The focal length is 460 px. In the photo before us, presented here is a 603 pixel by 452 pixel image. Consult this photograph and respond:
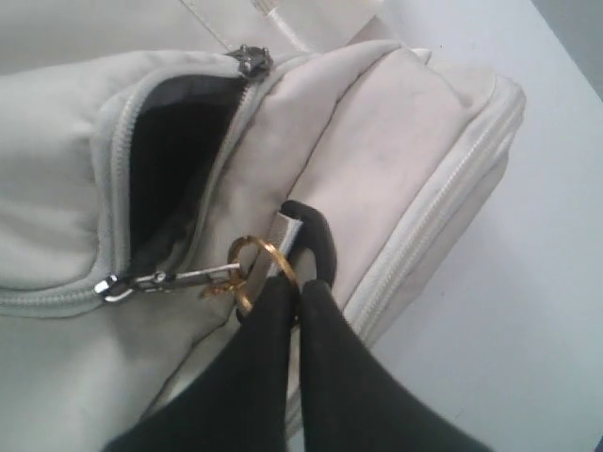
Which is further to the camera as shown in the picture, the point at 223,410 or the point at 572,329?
the point at 572,329

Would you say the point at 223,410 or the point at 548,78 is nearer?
the point at 223,410

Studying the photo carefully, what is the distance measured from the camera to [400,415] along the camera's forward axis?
0.067 m

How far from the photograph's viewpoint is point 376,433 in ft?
0.204

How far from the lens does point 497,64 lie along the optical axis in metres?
0.425

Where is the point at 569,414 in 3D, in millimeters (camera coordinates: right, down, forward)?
(239, 185, 415)

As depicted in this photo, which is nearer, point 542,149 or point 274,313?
point 274,313

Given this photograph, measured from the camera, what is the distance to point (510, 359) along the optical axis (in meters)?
0.401

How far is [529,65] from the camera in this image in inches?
17.20

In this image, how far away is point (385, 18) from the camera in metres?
0.391

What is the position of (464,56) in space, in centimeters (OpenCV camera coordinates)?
(14.6, -13.2, 41.4)

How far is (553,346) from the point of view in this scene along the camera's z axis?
0.417m

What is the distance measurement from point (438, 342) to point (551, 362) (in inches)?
4.65

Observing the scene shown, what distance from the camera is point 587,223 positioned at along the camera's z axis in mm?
443

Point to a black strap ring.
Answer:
[317, 235]

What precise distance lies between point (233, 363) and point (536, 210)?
41.3cm

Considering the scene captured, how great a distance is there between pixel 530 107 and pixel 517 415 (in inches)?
10.74

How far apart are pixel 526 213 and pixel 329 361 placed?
392mm
